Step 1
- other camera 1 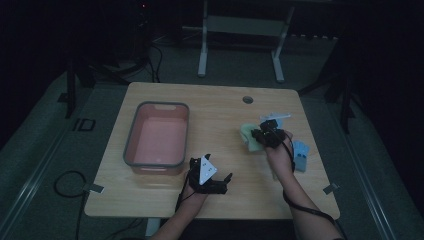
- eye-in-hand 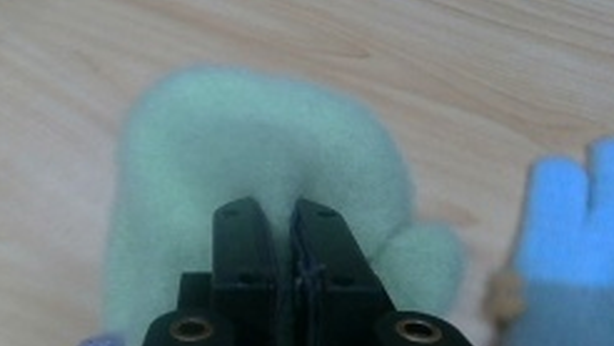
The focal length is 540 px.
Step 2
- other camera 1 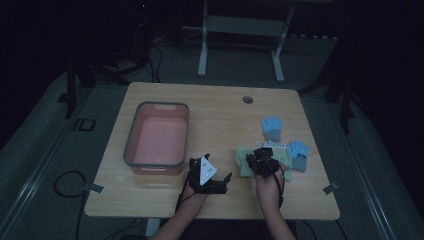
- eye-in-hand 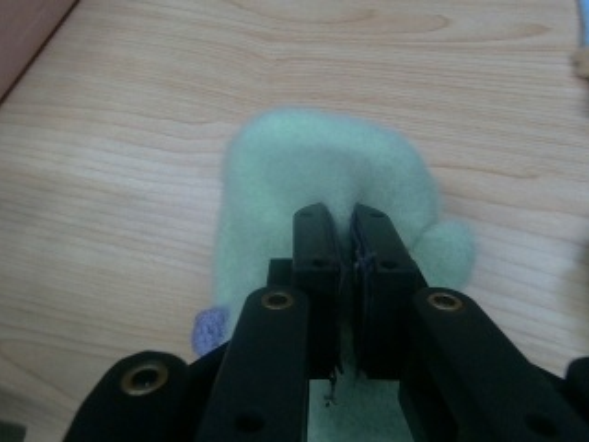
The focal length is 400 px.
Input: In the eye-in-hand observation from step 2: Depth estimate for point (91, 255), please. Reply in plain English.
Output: The camera sees point (91, 255) at a depth of 184 millimeters.
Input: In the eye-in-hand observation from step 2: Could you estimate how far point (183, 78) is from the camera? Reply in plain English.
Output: The estimated depth of point (183, 78) from the camera is 226 millimeters.
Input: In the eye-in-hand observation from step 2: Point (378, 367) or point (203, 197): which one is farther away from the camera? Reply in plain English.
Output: Of the two, point (378, 367) and point (203, 197), the farther is point (203, 197).
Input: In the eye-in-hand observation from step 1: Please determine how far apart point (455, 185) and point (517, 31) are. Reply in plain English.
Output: The direct distance between point (455, 185) and point (517, 31) works out to 97 millimeters.
